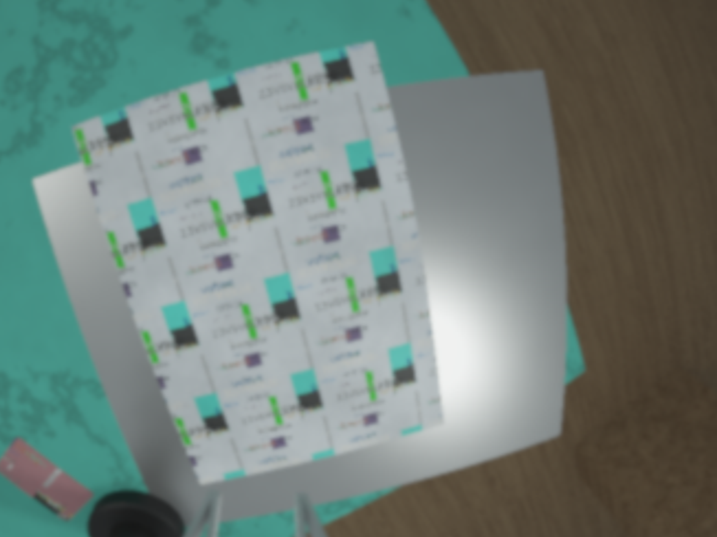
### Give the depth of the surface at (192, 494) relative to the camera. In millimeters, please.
353

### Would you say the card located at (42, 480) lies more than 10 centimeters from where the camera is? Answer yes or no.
yes

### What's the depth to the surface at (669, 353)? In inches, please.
52.5

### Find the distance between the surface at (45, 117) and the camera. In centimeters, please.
26.4

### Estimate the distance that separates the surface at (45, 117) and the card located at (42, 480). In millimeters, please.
307

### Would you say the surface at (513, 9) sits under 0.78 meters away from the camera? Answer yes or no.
no

